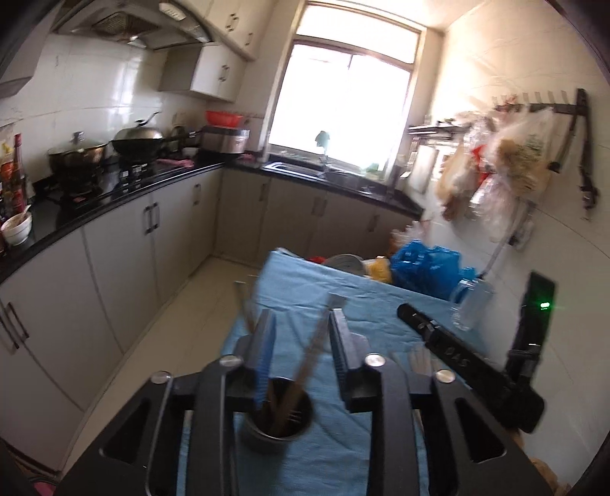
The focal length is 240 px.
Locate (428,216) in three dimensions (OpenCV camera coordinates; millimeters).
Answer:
(827, -259, 1378)

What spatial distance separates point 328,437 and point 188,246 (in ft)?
4.505

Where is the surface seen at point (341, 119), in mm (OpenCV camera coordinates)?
(345, -1214, 1823)

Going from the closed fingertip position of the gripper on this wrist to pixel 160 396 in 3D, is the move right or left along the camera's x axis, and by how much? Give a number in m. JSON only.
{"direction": "left", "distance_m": 0.045}

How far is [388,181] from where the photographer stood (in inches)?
74.54

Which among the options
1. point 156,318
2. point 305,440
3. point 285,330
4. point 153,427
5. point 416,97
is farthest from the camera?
point 416,97

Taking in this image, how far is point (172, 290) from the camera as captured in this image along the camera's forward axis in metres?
1.286

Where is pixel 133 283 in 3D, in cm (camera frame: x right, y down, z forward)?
(-77.6, 12.9, 86.0)

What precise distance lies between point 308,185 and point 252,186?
0.387 meters

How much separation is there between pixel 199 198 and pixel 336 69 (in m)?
1.651

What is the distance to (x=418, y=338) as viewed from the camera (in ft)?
1.682

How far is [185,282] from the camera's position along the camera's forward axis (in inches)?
57.20

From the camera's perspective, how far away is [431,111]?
1478 mm

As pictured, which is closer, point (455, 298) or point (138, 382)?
point (455, 298)

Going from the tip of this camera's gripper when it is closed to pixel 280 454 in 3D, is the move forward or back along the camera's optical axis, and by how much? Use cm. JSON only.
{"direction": "forward", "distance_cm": 10.0}

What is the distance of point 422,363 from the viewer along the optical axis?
437 mm

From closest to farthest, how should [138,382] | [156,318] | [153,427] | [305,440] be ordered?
[153,427], [305,440], [138,382], [156,318]

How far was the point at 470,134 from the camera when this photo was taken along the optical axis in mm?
739

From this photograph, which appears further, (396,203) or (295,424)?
(396,203)

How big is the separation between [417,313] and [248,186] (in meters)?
1.532

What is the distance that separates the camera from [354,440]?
269mm

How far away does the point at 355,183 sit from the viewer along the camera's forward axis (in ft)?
5.322

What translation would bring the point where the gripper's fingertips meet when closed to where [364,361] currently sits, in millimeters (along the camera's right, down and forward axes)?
(22, 3, -54)

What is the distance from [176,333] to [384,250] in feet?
4.802

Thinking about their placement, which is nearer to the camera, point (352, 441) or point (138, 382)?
point (352, 441)

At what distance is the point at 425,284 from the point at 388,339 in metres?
0.507

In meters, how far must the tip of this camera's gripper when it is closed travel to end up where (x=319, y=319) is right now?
0.387
